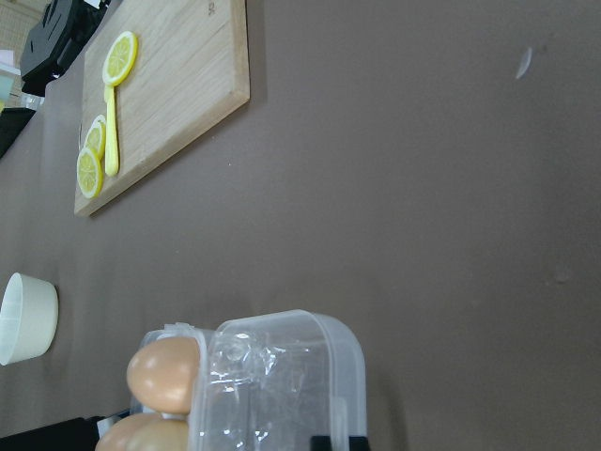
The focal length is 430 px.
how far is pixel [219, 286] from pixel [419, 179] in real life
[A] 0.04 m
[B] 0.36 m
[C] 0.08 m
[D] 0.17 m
[D] 0.17 m
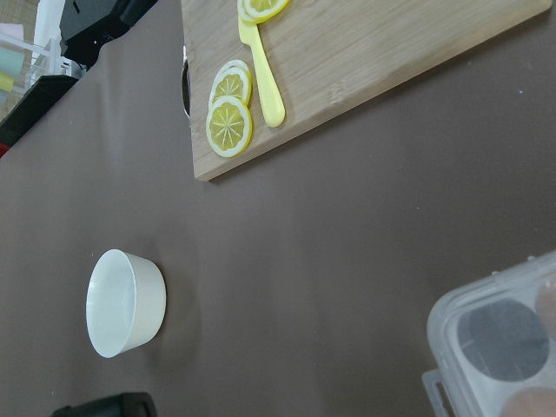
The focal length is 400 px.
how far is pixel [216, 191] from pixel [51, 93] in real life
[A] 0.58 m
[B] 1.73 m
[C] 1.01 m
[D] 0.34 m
[A] 0.58 m
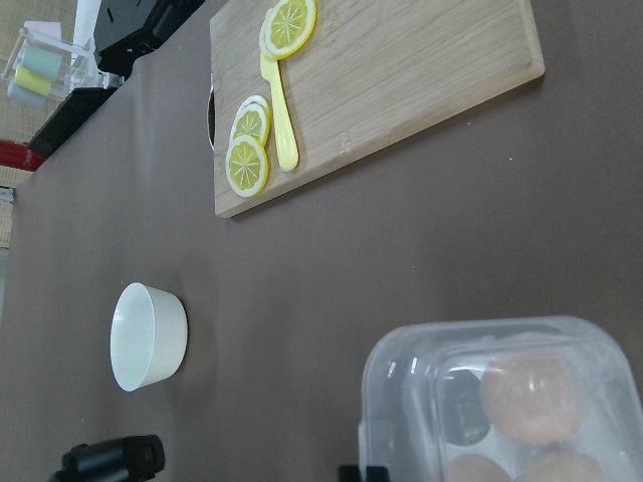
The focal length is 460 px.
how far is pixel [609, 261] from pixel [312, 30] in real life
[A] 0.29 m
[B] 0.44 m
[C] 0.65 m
[A] 0.29 m
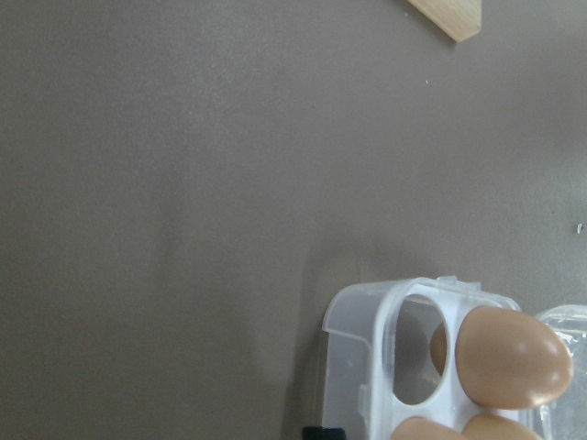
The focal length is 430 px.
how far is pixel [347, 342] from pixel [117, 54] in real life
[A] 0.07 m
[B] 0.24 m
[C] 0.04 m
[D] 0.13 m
[D] 0.13 m
